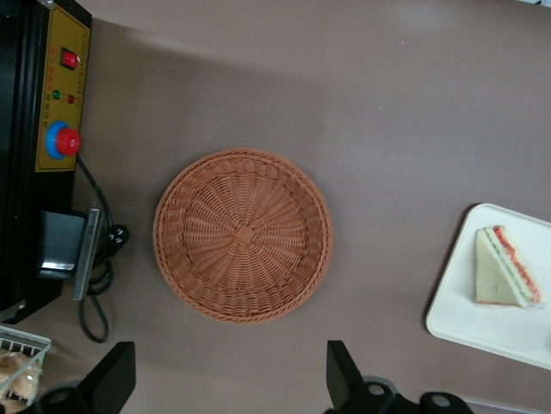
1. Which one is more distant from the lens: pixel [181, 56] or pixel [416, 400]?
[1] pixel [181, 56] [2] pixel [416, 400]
[2] pixel [416, 400]
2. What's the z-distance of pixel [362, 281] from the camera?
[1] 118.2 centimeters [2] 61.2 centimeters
[2] 61.2 centimeters
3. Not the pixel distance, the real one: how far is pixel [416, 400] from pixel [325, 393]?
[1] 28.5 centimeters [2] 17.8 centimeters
[2] 17.8 centimeters
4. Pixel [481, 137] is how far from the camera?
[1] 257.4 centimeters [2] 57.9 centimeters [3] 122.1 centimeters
[2] 57.9 centimeters
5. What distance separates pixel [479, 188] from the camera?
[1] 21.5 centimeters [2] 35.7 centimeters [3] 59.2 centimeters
[3] 59.2 centimeters
